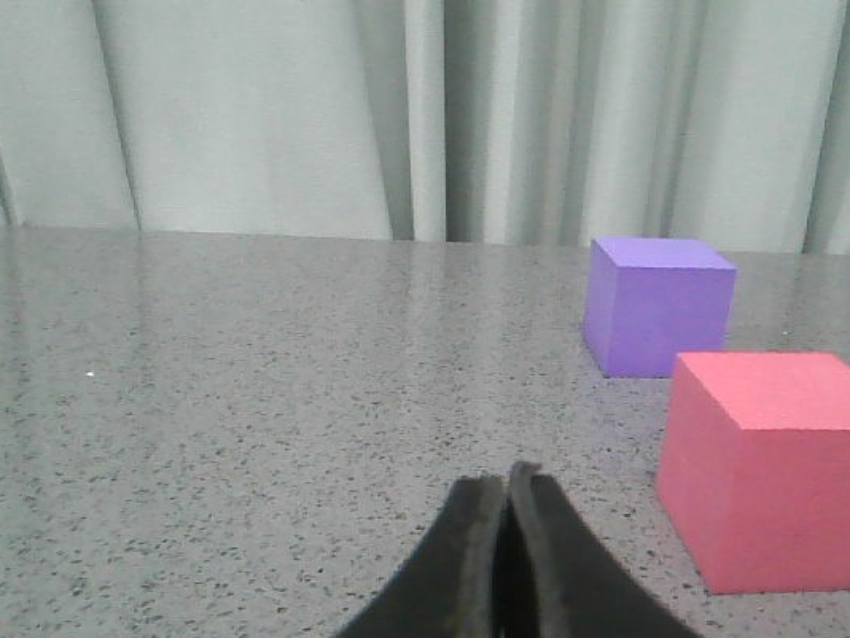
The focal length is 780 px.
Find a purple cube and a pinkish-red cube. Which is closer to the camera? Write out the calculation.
Purple cube: pixel (658, 293), depth ≈ 38.7 cm
Pinkish-red cube: pixel (793, 460), depth ≈ 23.3 cm
Depths: 23.3 < 38.7
Answer: pinkish-red cube
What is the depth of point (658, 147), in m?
0.662
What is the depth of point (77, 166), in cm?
59.9
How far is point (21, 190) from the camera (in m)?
0.603
